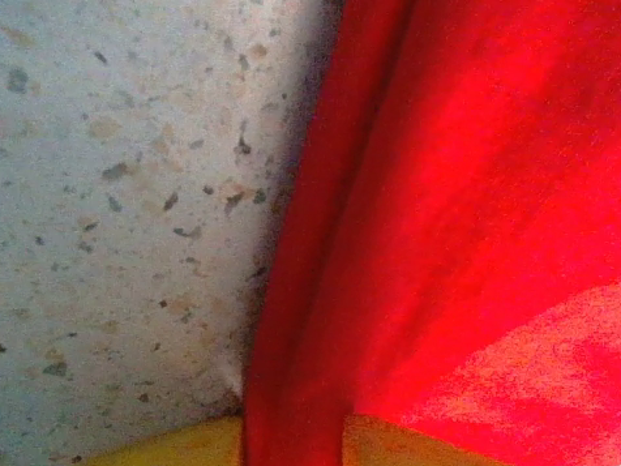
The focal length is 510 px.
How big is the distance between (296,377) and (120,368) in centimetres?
2.9

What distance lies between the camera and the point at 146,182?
0.06 meters

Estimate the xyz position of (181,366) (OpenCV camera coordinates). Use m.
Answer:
(-0.020, 0.020, 0.076)

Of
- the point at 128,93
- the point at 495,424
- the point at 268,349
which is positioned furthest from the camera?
the point at 495,424

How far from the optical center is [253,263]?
76mm

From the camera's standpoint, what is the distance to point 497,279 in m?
0.11

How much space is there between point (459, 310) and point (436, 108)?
0.04m

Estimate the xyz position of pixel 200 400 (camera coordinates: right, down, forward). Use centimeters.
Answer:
(-1.8, 2.7, 8.1)

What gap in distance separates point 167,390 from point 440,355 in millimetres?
57

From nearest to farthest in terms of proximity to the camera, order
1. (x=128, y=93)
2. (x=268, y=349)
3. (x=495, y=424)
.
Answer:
(x=128, y=93)
(x=268, y=349)
(x=495, y=424)

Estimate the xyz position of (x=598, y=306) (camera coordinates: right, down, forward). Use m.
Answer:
(0.075, 0.019, 0.134)

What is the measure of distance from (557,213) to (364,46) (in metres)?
0.06

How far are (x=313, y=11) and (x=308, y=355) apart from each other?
51 mm

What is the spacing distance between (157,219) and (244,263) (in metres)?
0.02

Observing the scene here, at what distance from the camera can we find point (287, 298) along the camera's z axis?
0.260 feet

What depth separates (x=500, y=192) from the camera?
9.4 cm

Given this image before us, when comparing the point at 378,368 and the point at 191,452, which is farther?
the point at 378,368

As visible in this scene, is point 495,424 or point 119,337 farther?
point 495,424

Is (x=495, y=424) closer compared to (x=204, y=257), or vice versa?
(x=204, y=257)

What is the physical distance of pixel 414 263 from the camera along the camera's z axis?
8.7 cm

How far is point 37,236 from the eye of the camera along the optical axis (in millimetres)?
56

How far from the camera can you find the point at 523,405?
13.9 cm

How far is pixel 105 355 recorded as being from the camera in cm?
6.7
